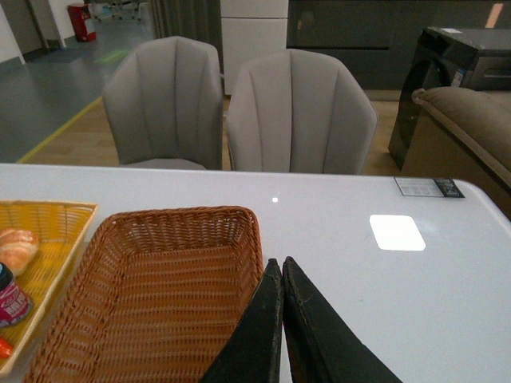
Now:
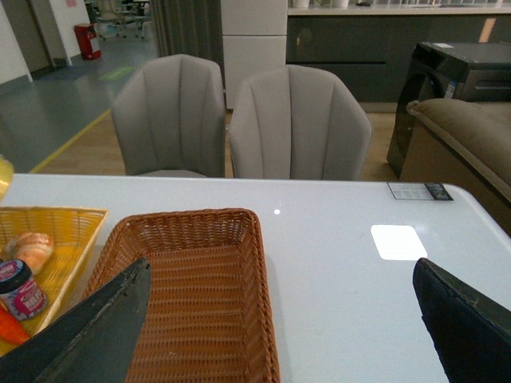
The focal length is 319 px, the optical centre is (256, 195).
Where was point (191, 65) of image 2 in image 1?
[187, 48]
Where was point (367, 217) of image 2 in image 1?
[373, 215]
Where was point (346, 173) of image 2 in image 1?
[349, 164]
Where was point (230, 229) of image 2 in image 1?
[225, 228]
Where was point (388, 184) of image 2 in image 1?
[395, 179]
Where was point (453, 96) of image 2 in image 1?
[460, 85]
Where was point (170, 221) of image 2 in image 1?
[160, 219]
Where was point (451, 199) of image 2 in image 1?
[462, 196]
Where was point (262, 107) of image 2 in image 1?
[261, 94]
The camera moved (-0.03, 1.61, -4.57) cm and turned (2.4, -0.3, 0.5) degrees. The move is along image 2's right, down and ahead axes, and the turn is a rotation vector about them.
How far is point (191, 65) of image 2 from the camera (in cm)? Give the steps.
In image 1: (187, 48)
Lens distortion: small
Corrected for the turn = (187, 48) rotated by (-2.4, 0.3, -0.5) degrees = (189, 65)
Parallax in x = 189 - 191 = -2 px, too small to triangulate
Depth by eye: about 110.1 cm
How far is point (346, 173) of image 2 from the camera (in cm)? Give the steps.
In image 1: (349, 164)
Lens distortion: small
Corrected for the turn = (349, 164) rotated by (-2.4, 0.3, -0.5) degrees = (350, 177)
Parallax in x = 350 - 346 = 4 px, too small to triangulate
Depth by eye: about 104.3 cm
